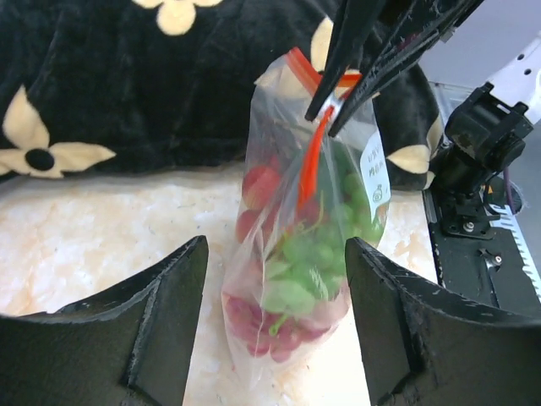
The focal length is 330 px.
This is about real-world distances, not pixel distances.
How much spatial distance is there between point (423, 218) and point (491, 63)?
1.376 feet

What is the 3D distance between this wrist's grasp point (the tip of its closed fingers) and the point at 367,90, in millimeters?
91

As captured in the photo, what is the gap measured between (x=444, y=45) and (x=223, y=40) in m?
0.491

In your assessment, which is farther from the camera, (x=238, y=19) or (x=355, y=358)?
(x=238, y=19)

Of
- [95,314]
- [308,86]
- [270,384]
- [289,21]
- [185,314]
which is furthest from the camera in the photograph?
[289,21]

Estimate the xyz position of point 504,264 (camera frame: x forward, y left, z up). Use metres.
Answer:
(0.419, -0.294, -0.078)

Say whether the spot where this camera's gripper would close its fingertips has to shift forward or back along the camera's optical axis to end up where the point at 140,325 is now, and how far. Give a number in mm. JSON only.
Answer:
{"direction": "back", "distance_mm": 71}

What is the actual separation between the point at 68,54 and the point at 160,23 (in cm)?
10.3

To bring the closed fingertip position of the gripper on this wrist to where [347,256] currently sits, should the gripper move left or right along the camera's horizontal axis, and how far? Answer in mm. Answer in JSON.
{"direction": "right", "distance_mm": 31}

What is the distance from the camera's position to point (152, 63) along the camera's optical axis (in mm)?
367

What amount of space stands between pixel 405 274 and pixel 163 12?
0.394 metres

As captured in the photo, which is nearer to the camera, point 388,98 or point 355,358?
point 355,358

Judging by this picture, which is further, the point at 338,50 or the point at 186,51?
the point at 186,51

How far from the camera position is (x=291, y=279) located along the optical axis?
0.221m

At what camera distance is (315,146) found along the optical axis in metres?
0.188

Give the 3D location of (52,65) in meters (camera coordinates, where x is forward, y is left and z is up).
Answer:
(0.347, 0.236, 0.147)

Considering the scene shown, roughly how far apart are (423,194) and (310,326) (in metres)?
0.335

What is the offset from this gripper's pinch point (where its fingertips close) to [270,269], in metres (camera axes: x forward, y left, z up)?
(0.069, 0.004, -0.024)

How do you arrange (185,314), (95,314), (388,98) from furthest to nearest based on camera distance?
1. (388,98)
2. (185,314)
3. (95,314)

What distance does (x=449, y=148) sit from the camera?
1.513ft

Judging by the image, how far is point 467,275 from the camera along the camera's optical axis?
40.7cm

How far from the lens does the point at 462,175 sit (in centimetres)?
45.3

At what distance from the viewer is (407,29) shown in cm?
14.6

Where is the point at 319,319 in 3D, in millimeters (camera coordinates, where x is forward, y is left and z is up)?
(239, -33, -84)

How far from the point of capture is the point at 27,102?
34.8 cm

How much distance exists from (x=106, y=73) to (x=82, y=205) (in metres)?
0.173

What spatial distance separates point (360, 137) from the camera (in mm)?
215
